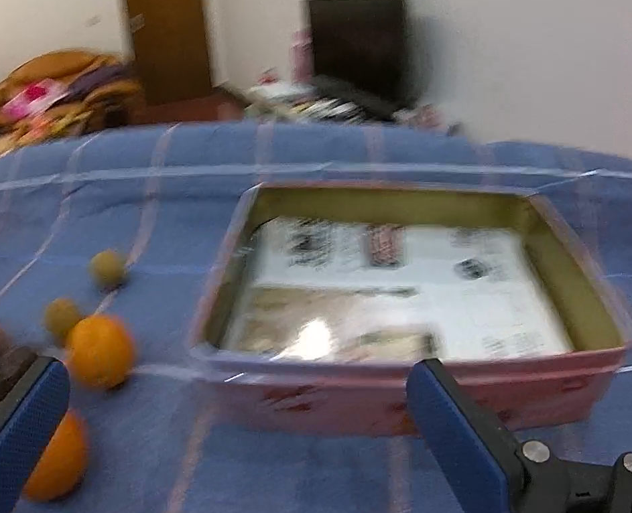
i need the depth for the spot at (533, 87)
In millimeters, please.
Maybe 1077 millimeters.

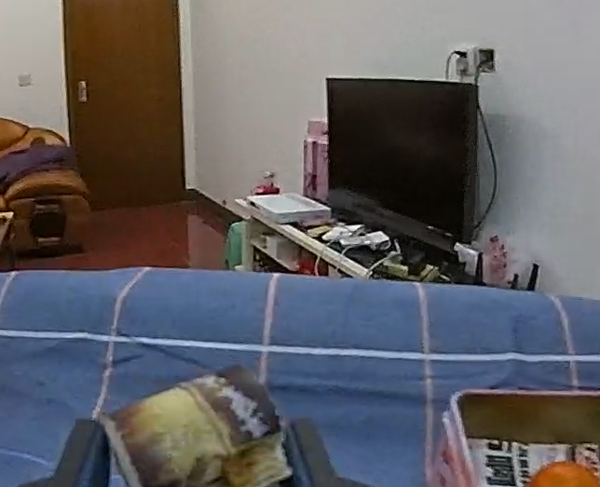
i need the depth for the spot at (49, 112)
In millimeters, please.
Maybe 3813 millimeters.

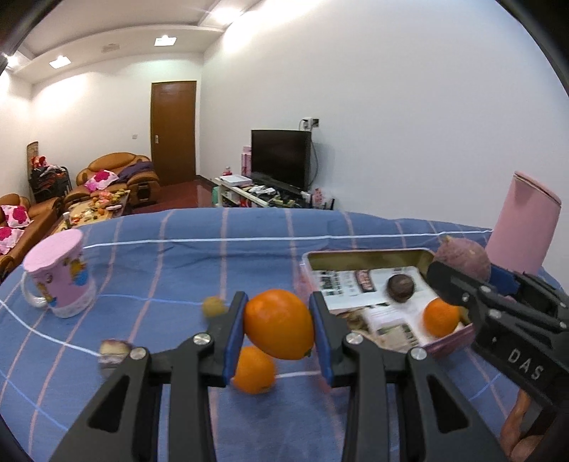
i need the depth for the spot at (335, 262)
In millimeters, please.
Maybe 261 millimeters.

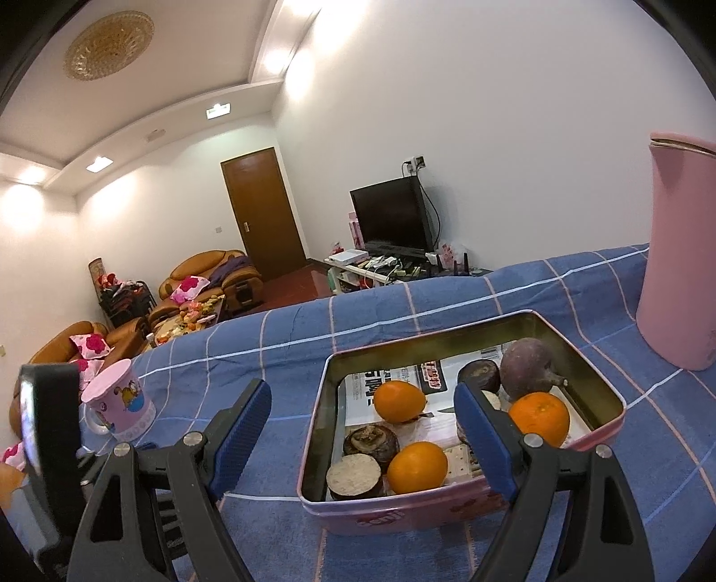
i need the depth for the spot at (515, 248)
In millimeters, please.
Maybe 1132 millimeters.

